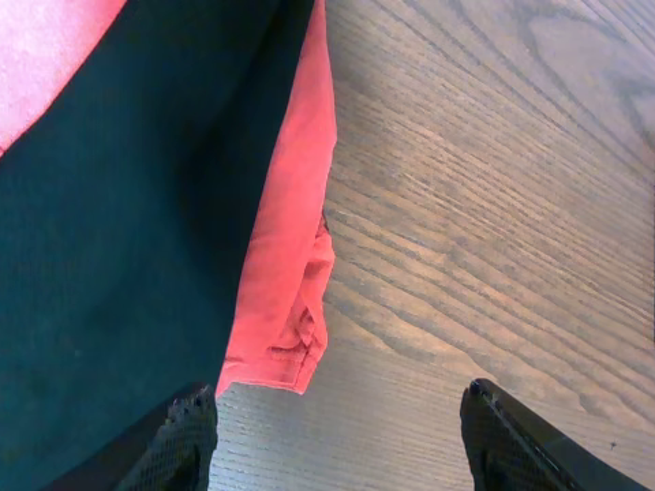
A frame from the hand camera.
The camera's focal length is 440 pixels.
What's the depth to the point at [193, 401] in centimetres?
around 8.6 centimeters

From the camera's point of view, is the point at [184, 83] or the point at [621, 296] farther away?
the point at [621, 296]

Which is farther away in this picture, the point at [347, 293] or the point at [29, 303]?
the point at [347, 293]

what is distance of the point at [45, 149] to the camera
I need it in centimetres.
around 18.4 centimeters

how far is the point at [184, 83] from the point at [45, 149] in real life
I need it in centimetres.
around 6.4 centimeters

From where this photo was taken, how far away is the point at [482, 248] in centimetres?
around 29.7 centimeters

